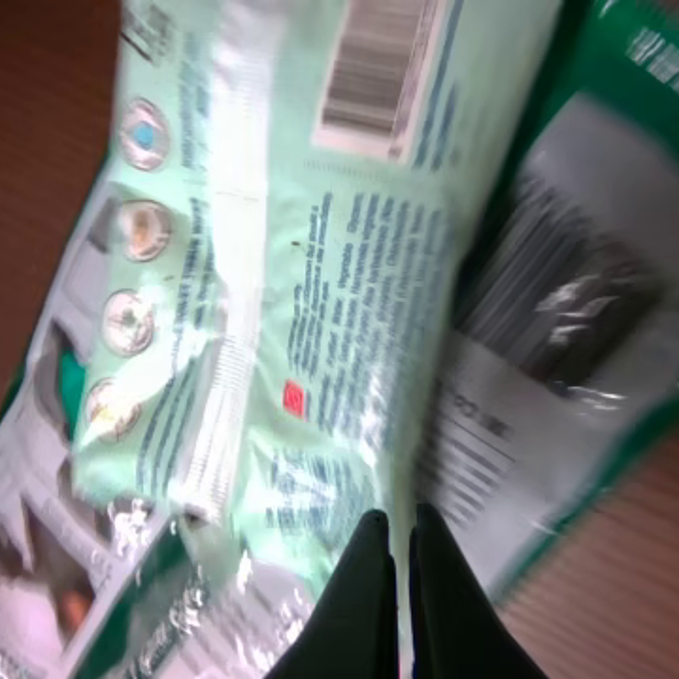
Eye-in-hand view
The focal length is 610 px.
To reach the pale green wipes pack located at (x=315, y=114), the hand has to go left.
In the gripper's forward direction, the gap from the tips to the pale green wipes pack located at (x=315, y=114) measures 0.036 metres.
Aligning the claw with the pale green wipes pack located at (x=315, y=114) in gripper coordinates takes 0.012 metres to the left and 0.063 metres up.
